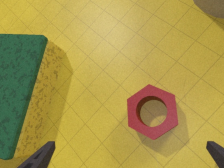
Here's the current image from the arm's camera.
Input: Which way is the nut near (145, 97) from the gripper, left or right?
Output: Right, I think.
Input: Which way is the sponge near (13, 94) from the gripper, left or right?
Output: Left, I think.
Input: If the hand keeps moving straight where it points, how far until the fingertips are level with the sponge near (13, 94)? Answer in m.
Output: The sponge near (13, 94) is 0.043 m ahead.
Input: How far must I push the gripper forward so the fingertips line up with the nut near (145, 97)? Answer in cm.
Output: Estimated 2.7 cm.
